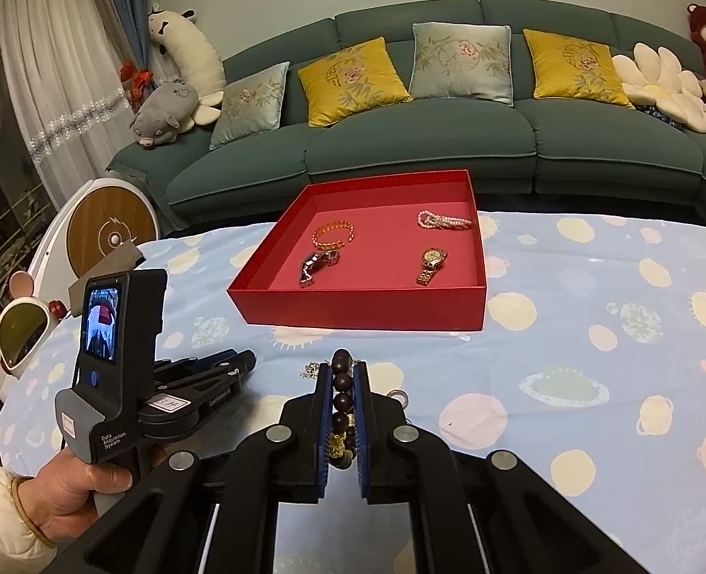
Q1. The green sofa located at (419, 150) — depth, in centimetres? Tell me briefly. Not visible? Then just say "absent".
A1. Close to 83 centimeters.

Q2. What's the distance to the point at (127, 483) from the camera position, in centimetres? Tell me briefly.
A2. It's about 12 centimeters away.

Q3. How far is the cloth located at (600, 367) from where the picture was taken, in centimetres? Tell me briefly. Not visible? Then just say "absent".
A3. Approximately 19 centimeters.

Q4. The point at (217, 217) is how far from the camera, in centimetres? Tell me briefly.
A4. Close to 124 centimeters.

